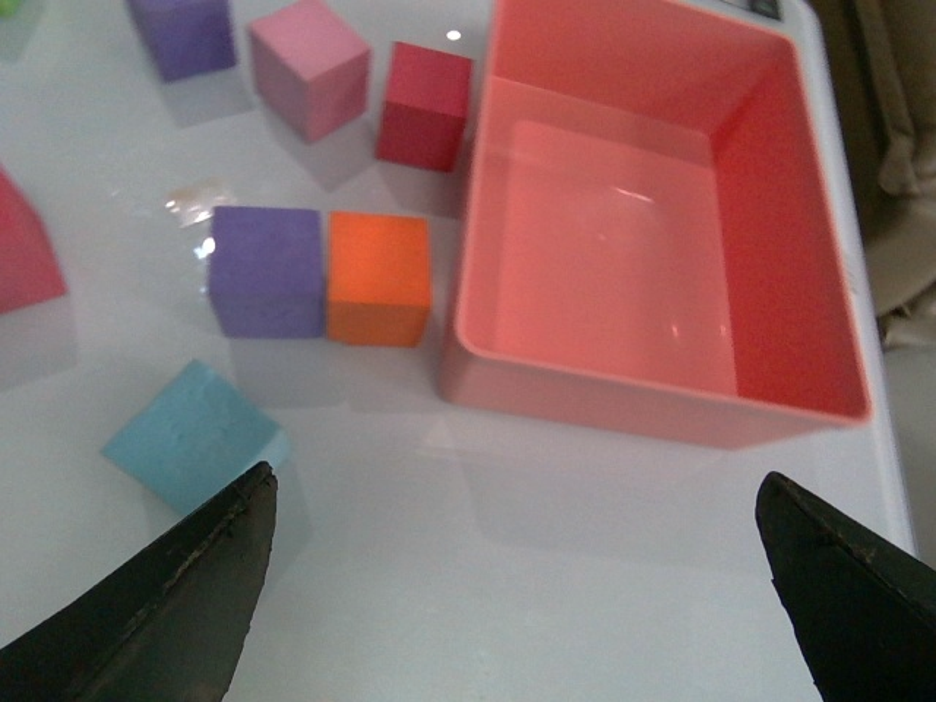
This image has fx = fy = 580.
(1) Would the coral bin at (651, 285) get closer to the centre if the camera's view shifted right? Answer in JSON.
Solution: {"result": "yes"}
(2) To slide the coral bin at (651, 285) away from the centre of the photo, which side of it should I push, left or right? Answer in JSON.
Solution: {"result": "left"}
